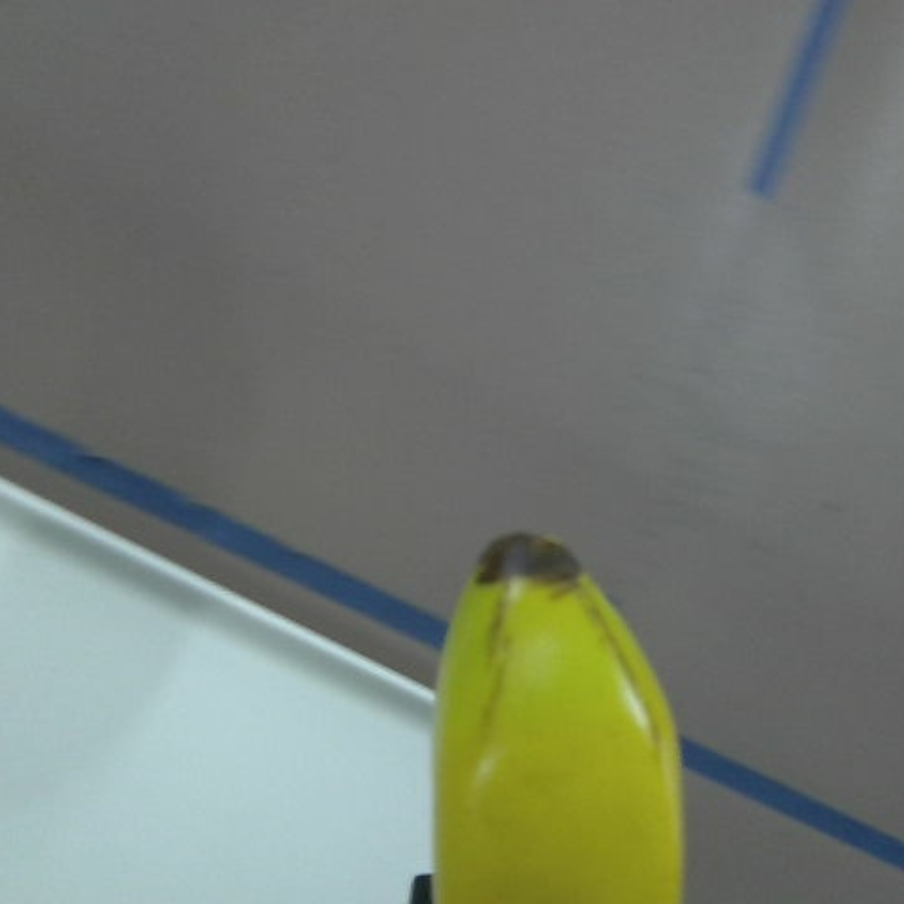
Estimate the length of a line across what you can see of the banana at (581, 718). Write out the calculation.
True size ≈ 3.5 cm
Endpoints: (437, 718), (671, 718)
Apparent size = 671 − 437 = 234 px
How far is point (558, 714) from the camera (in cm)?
11.8
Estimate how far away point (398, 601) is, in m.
0.284
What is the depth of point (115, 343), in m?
0.262
